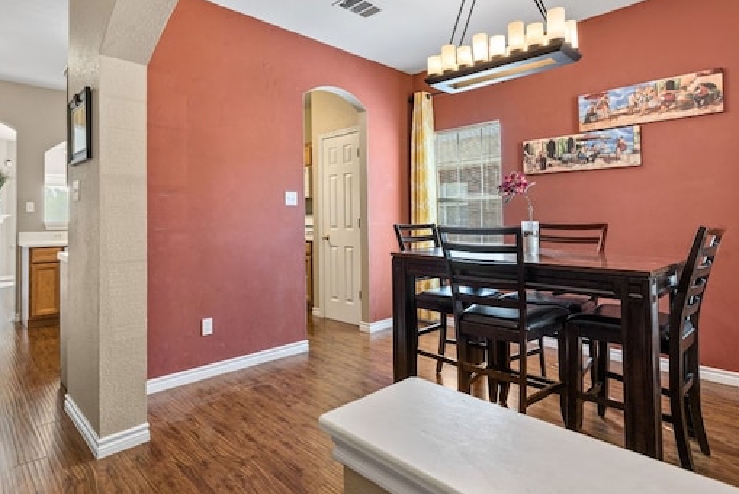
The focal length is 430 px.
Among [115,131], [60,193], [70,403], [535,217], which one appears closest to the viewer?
[115,131]

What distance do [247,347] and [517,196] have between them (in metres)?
2.70

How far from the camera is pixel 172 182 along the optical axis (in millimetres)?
2989

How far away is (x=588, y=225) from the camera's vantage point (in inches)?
115

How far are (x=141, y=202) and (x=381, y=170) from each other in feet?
8.91

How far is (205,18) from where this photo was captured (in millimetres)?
3115

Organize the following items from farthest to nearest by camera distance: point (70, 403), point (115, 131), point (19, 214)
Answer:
point (19, 214) > point (70, 403) > point (115, 131)

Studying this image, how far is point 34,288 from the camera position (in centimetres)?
464

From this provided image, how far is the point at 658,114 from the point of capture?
3.17 meters

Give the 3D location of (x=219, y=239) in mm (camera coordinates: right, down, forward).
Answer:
(-1130, -64, 3268)

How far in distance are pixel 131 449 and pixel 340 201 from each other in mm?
3113

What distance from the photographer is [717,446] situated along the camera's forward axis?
2.18 meters

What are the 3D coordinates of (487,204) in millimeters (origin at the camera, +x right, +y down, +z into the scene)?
(1150, -425, 4246)

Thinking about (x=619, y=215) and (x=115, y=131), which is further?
(x=619, y=215)

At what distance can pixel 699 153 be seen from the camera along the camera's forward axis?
9.96 ft

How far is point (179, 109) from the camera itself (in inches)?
118

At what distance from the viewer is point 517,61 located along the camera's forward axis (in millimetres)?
2285

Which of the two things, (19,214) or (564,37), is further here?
(19,214)

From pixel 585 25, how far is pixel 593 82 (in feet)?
1.61

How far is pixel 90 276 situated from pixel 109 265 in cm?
19

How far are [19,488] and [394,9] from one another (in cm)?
362

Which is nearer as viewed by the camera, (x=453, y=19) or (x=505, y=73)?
(x=505, y=73)

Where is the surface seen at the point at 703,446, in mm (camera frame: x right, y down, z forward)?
(1566, 933, 2093)
